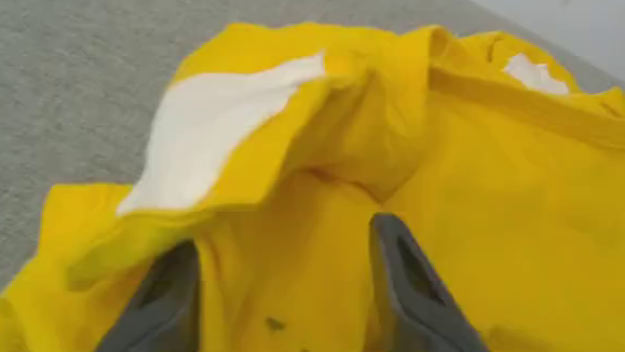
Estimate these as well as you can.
Operator: how much further back is point 575,39 compared to point 461,127
Answer in mm. Number only.
Robot: 354
Operator: From where this photo was taken, how far away is point 21,185 in mm? Number only.
Robot: 168
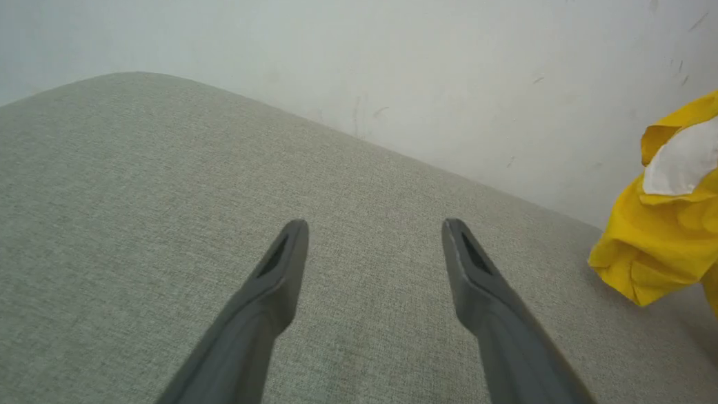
Operator: From where this photo was taken, how far away is point 216,160 in mm? Number only.
Robot: 298
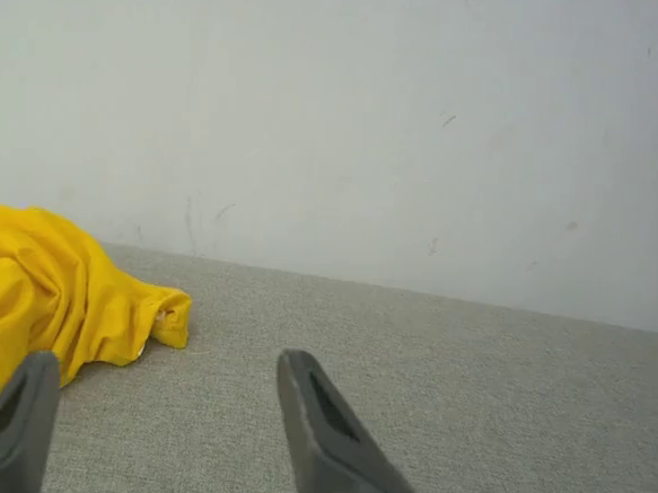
Operator: From where this photo was taken, how far away is point 53,144 in mm? Number only.
Robot: 568
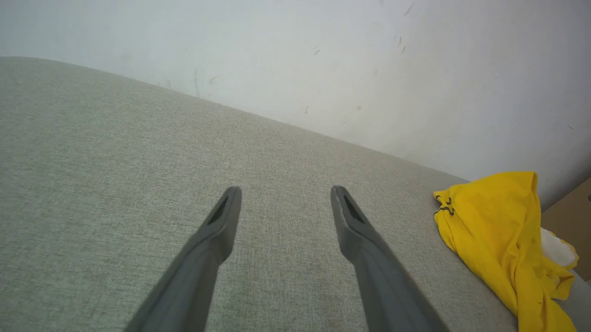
Operator: From where this photo was taken, how far away is point 126,27 in mm? Number only.
Robot: 444
